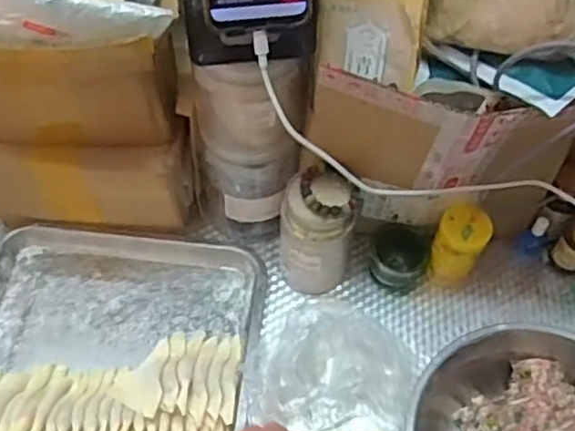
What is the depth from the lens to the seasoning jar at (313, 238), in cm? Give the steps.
Edges: (326, 168), (303, 294)
Physical span parallel to the image plane ~ 13.0 cm
Span in pixels = sqrt((326 - 303)**2 + (294 - 168)**2) = 128 px
Focal length ~ 680 px
Depth = focal length * physical span / span in pixels = 680 * 13.0 / 128 = 69.1 cm
